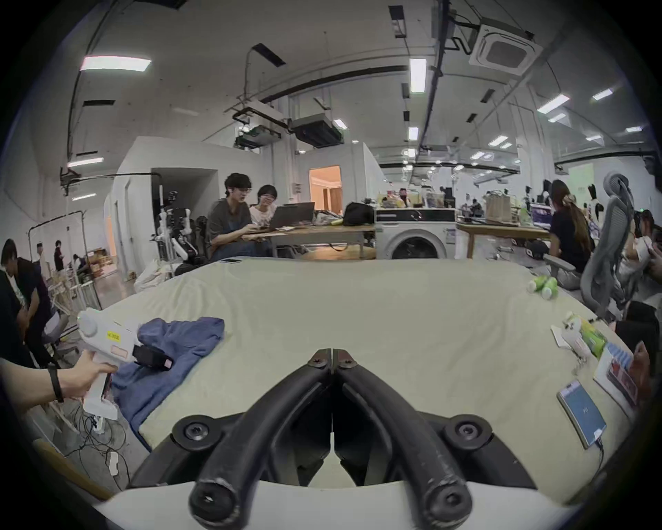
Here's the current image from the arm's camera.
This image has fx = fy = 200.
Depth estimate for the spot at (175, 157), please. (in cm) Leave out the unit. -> 308.4
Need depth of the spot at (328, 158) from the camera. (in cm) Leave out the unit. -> 581.7
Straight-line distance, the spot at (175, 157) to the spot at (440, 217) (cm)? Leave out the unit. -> 516.0
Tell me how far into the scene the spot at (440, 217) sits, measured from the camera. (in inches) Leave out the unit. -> 46.3
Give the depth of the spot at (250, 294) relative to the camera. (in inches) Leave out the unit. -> 27.3
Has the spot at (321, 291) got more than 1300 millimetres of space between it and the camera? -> no
